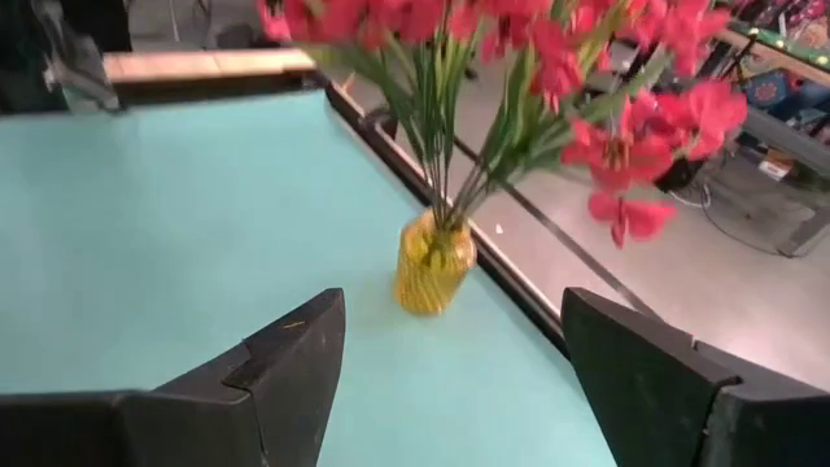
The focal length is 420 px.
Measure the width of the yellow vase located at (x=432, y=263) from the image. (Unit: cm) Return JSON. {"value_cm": 7}
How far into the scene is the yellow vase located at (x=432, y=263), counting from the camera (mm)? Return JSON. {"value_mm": 376}
